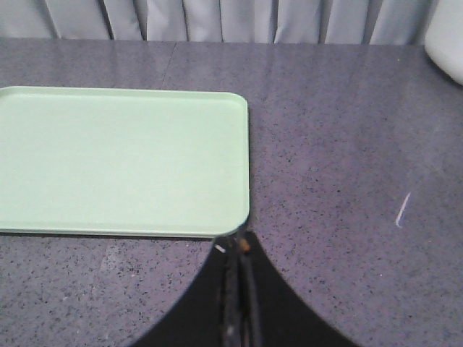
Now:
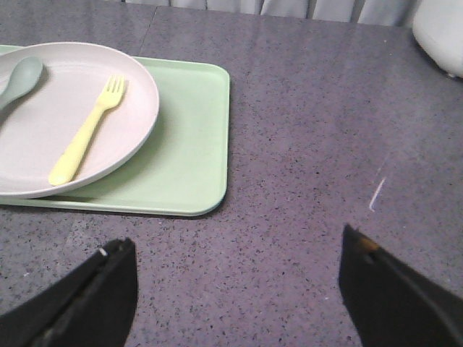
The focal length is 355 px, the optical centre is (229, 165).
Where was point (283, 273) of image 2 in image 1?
[309, 291]
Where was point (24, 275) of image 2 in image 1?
[63, 299]
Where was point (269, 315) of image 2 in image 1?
hidden
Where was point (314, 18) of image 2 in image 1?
[326, 42]
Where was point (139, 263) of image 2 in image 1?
[169, 285]
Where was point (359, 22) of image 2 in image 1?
[371, 43]
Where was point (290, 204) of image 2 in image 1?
[313, 222]
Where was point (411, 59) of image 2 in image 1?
[426, 75]
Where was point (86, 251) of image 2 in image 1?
[119, 274]
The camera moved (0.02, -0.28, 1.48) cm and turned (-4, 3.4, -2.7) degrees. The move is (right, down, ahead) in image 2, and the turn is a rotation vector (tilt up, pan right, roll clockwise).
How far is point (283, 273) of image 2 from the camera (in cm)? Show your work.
Same point in image 1: (309, 291)
Lens distortion: small
Corrected for the turn = (309, 291) rotated by (4, -3.4, 2.7) degrees = (280, 266)
Disparity in y = 266 - 273 = -7 px, too small to triangulate
Estimated depth ≈ 30.0 cm
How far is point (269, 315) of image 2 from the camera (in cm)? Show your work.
Same point in image 1: hidden, so can't triangulate
Estimated depth ≈ 27.4 cm
